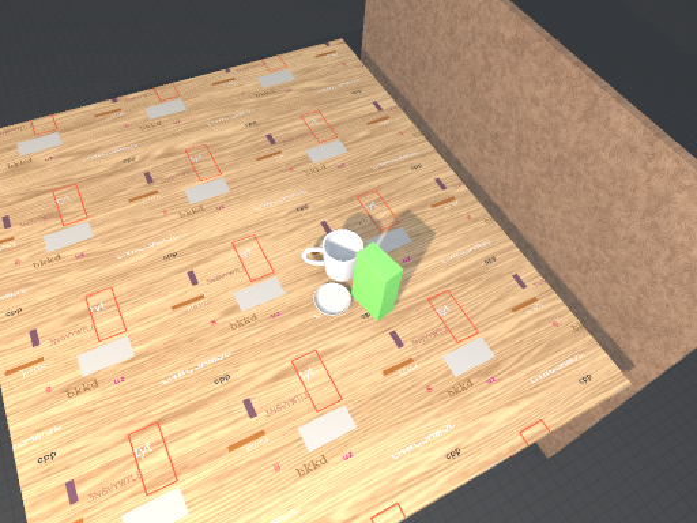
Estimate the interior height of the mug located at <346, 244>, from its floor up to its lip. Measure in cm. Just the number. 7.8
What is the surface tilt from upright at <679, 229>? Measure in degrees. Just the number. 0
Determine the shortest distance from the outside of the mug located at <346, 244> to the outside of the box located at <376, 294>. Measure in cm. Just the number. 2.2
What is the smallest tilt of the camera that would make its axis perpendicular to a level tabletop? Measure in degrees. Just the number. 35
